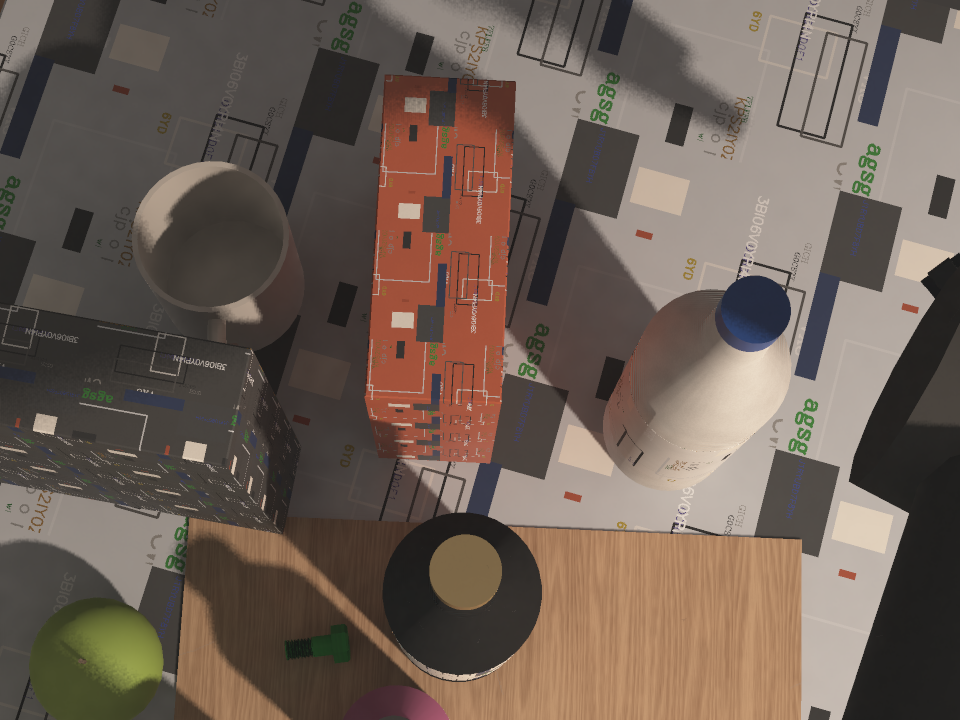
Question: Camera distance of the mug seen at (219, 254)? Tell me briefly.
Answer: The camera is 1.045 m from the mug seen at (219, 254).

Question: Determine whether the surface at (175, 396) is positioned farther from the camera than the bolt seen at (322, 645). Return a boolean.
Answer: False

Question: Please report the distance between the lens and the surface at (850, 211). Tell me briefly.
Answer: The depth is 1.063 m.

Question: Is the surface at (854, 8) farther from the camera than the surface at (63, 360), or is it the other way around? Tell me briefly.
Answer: The surface at (854, 8) is the more distant one.

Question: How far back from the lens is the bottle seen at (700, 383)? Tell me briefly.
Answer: 0.810 m, roughly.

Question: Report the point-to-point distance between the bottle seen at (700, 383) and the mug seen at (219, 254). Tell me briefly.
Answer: Roughly 0.359 m in a straight line.

